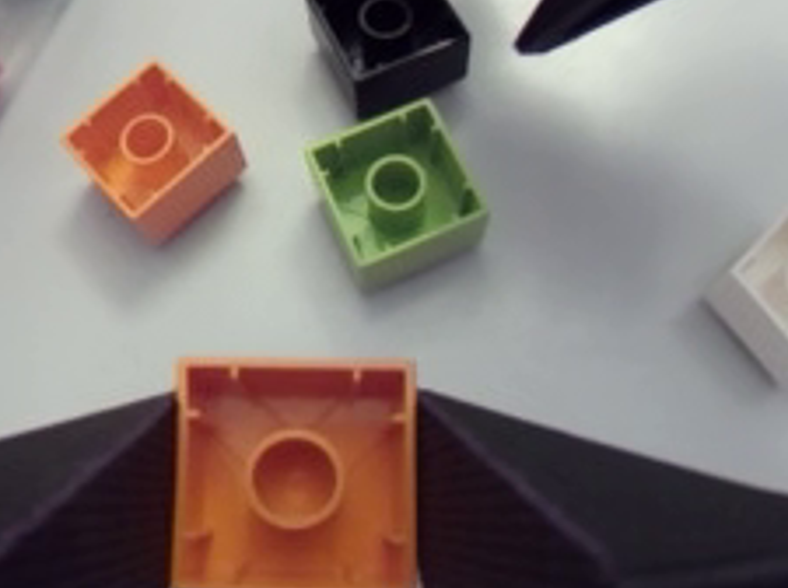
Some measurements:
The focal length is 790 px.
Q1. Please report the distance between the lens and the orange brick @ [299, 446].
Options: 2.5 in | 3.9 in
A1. 3.9 in

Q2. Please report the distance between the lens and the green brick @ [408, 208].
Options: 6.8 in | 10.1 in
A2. 6.8 in

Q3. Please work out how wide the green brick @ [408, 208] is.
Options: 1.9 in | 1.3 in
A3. 1.3 in

